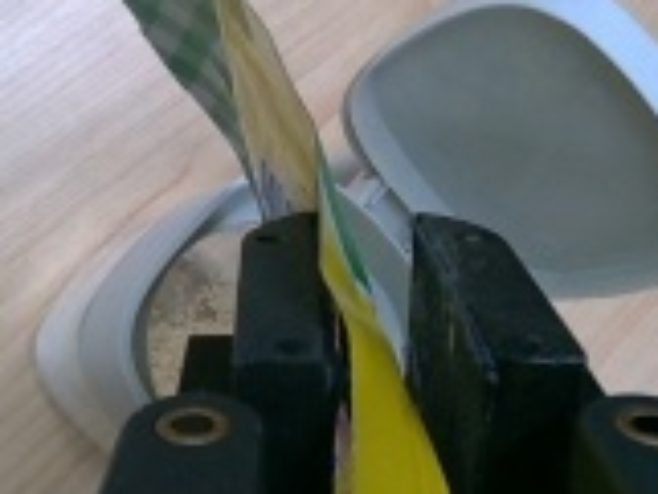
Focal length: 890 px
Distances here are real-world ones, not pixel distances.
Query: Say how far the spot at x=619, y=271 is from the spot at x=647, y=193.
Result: around 24 mm
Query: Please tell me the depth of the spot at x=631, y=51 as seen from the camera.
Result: around 163 mm
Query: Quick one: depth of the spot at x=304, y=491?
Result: around 83 mm
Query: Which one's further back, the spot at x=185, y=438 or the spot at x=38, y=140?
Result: the spot at x=38, y=140
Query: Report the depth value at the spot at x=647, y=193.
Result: around 181 mm
